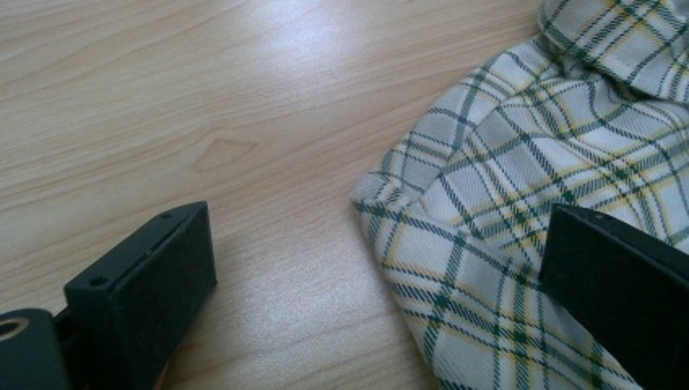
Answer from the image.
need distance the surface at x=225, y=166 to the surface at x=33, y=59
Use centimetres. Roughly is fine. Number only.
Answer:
10
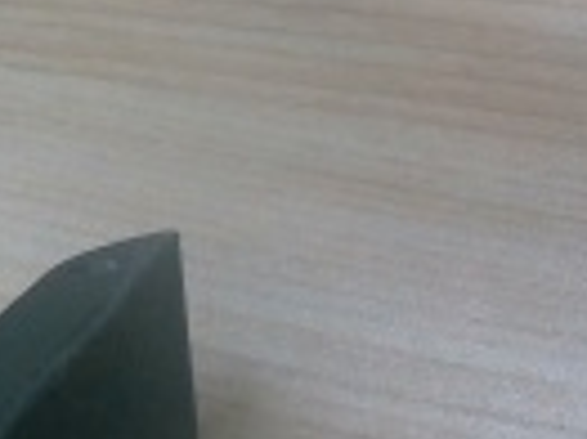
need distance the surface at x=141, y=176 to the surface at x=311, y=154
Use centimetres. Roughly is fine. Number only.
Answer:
2
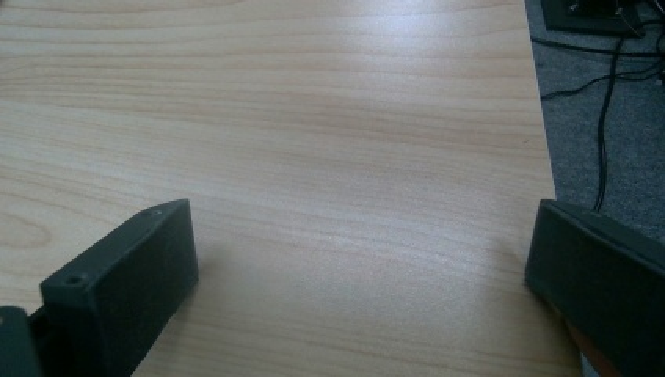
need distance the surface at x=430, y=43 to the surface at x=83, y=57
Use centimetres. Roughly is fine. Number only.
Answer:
14
